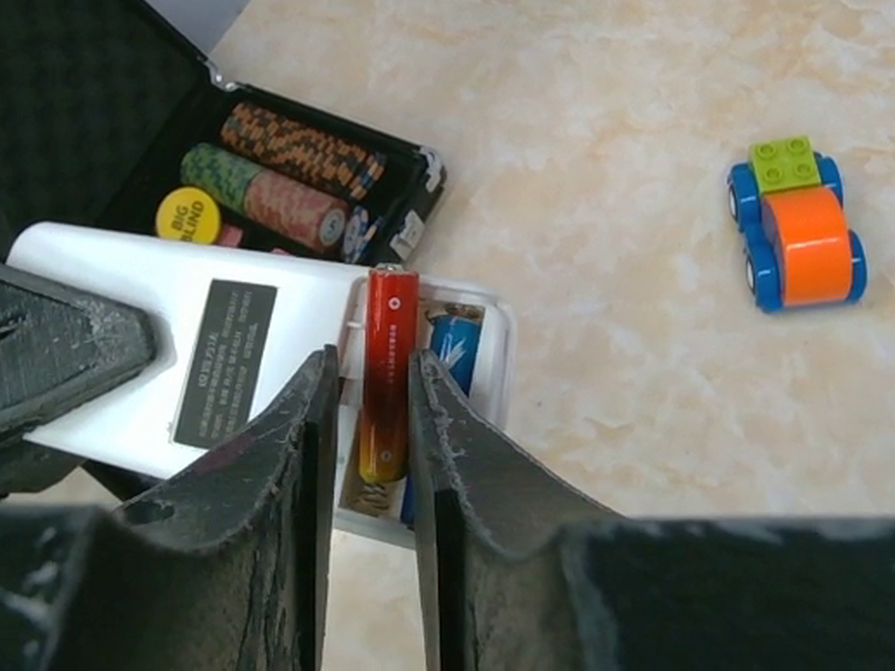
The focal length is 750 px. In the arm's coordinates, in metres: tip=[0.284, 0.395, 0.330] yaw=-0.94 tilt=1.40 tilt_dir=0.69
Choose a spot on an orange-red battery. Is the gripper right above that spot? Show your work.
Orange-red battery: pixel (386, 343)
Where the gripper would land: (373, 364)
Error right in the image ≈ 0.005 m
Error up in the image ≈ 0.001 m
Image right, in the arm's axes = (cos(yaw), sin(yaw)) = (cos(-0.94), sin(-0.94)) = (0.590, -0.808)
Image up, in the arm's axes = (-sin(yaw), cos(yaw)) = (0.808, 0.590)
Move = error right × image right + error up × image up = 0.005 × (0.590, -0.808) + 0.001 × (0.808, 0.590) = (0.004, -0.003) m
New position = tip + move = (0.284, 0.395) + (0.004, -0.003) = (0.288, 0.392) m
Length of the move = √(0.004² + (-0.003)²) = 0.005 m
Lined up (within 0.02 m)? 0.005 < 0.02, so yes
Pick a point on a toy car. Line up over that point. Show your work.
Toy car: pixel (798, 225)
Where the gripper would land: (373, 364)
Error right in the image ≈ 0.148 m
Error up in the image ≈ 0.153 m
Image right, in the arm's axes = (cos(yaw), sin(yaw)) = (cos(-0.94), sin(-0.94)) = (0.590, -0.808)
Image up, in the arm's axes = (-sin(yaw), cos(yaw)) = (0.808, 0.590)
Move = error right × image right + error up × image up = 0.148 × (0.590, -0.808) + 0.153 × (0.808, 0.590) = (0.211, -0.029) m
New position = tip + move = (0.284, 0.395) + (0.211, -0.029) = (0.495, 0.366) m
Length of the move = √(0.211² + (-0.029)²) = 0.213 m
Lined up already (within 0.02 m)? 0.213 ≥ 0.02, so no
